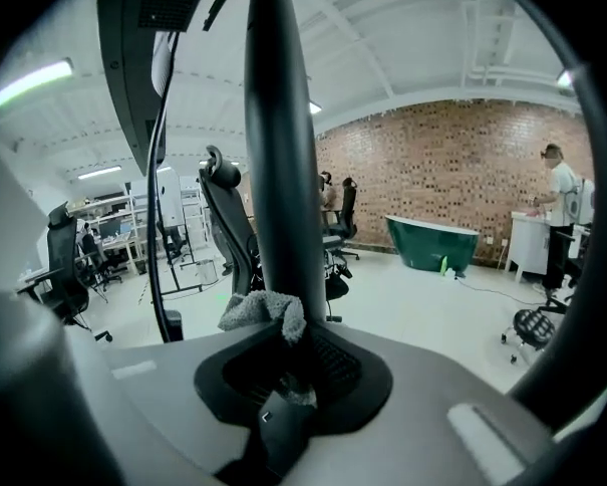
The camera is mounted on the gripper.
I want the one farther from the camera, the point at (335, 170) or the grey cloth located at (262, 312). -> the point at (335, 170)
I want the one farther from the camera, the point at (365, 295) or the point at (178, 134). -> the point at (178, 134)
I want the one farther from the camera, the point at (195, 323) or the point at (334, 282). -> the point at (195, 323)
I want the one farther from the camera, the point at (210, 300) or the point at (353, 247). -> the point at (353, 247)
